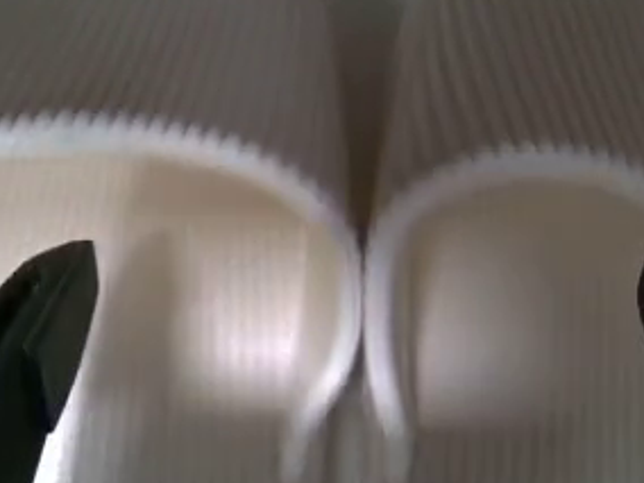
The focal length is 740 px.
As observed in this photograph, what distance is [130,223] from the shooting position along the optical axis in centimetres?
15.4

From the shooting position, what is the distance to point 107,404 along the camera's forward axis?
13.9 centimetres

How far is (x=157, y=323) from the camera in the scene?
14.7 centimetres

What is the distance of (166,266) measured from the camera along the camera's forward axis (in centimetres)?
15.2

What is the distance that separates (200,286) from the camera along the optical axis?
0.151 m

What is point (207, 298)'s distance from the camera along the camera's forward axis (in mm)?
150
